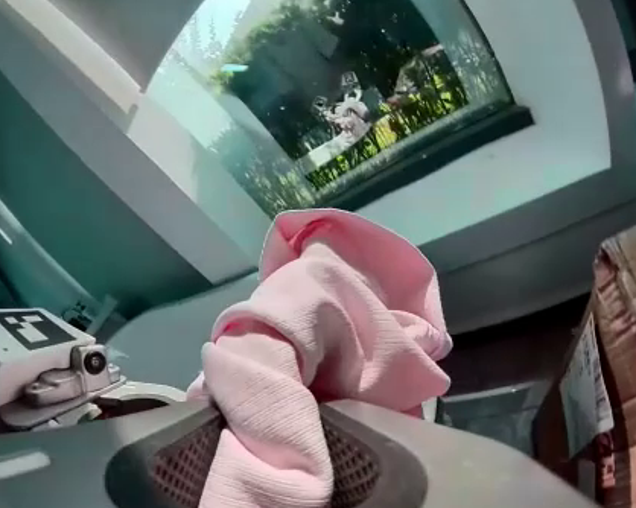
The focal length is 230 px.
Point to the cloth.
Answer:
(267, 460)

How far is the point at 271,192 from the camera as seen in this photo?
850 mm

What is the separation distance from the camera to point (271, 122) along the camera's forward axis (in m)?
0.700

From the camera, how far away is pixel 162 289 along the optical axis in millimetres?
979

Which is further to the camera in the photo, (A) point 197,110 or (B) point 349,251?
(A) point 197,110

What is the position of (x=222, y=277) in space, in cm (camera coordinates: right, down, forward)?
(-28.7, 6.9, 64.8)

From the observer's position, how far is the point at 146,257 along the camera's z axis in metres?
0.853

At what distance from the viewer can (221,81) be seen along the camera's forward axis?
61.3cm

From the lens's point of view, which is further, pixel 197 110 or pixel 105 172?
pixel 197 110

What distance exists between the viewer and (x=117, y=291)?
1.107m

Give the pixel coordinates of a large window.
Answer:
(367,79)

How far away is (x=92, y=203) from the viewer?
707 mm

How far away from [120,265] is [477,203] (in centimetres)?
144.6

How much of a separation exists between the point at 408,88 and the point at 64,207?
1.560 meters

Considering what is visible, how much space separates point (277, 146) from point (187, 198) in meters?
0.388

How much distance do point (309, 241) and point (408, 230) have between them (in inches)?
16.56

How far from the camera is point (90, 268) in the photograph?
1.025 metres

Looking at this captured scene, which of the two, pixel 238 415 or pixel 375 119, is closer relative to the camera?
pixel 238 415

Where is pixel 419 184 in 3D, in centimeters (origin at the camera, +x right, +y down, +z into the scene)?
(28.1, -19.2, 62.2)
